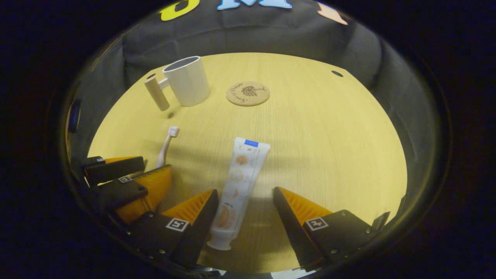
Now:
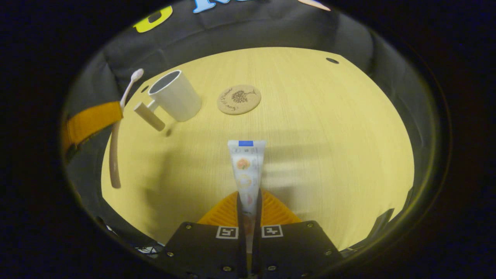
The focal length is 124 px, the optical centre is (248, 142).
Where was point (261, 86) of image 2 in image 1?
[270, 85]
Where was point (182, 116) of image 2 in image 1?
[188, 101]
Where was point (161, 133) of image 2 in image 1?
[163, 113]
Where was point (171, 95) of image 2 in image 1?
[184, 77]
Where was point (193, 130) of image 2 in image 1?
[197, 115]
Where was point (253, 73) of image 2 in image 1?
[263, 73]
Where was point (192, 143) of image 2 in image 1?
[194, 127]
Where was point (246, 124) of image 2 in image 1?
[253, 116]
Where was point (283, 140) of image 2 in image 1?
[288, 134]
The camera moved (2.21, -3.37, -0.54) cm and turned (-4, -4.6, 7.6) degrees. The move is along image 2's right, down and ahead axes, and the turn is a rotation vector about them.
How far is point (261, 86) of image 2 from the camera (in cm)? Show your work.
Same point in image 1: (270, 85)
Lens distortion: too large to triangulate
Estimated depth ≈ 25.7 cm
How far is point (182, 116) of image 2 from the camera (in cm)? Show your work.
Same point in image 1: (188, 101)
Lens distortion: too large to triangulate
Estimated depth ≈ 23.0 cm
